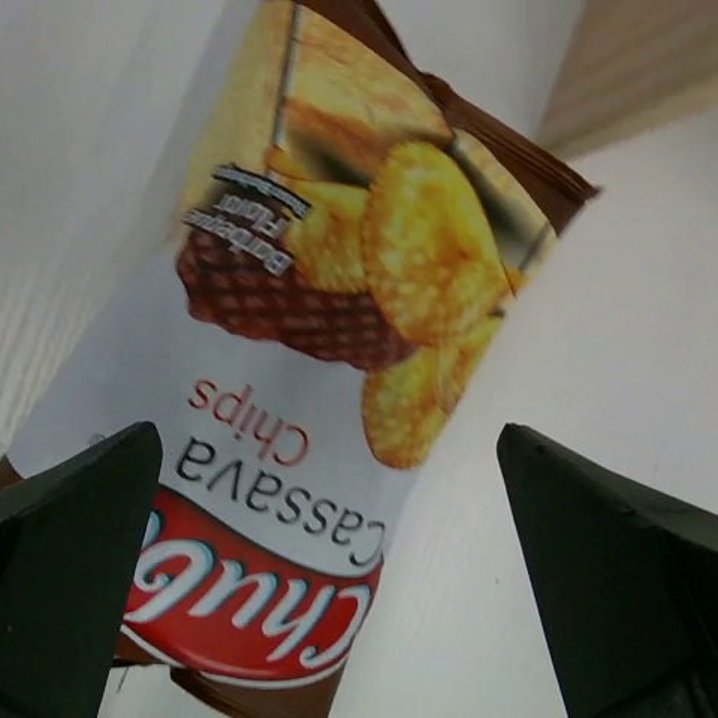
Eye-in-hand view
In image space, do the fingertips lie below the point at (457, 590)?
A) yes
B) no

B)

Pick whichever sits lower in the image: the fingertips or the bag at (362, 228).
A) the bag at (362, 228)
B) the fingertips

B)

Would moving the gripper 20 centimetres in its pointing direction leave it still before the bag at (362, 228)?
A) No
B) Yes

A)

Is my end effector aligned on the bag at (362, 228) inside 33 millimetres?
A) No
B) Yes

B)

